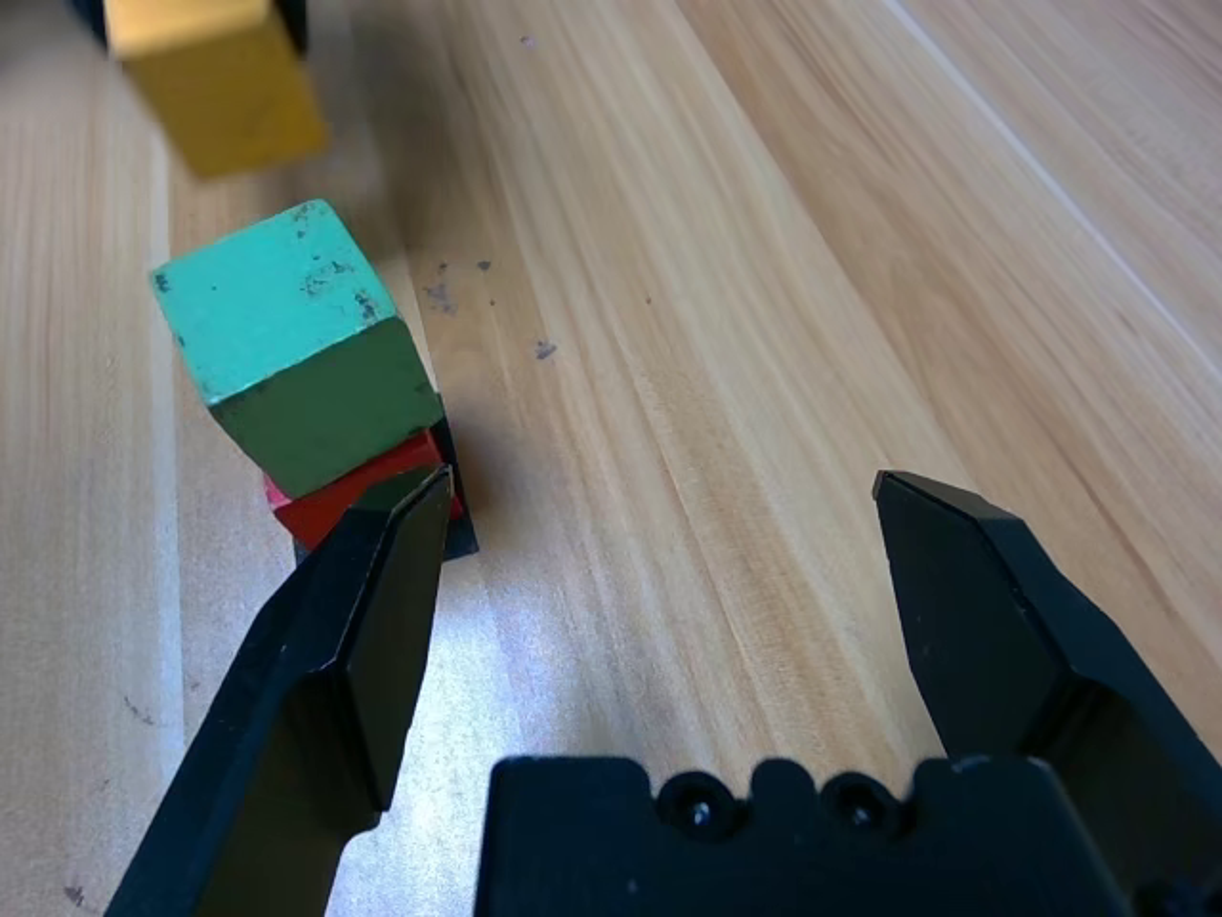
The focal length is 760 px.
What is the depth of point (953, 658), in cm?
10.2
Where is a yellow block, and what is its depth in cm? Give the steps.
Location: (214, 65)
Endpoints: (146, 99), (292, 48)
Apparent size = √((292 − 146)² + (99 − 48)²) = 155 px
Real size ≈ 4.1 cm
Distance from the camera = focal length × real size ÷ apparent size = 760 × 4.1 ÷ 155 = 20.1 cm
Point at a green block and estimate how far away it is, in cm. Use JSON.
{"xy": [291, 333], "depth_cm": 14.7}
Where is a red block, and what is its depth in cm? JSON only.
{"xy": [312, 514], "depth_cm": 17.8}
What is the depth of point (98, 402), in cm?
24.0
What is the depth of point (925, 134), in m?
0.290
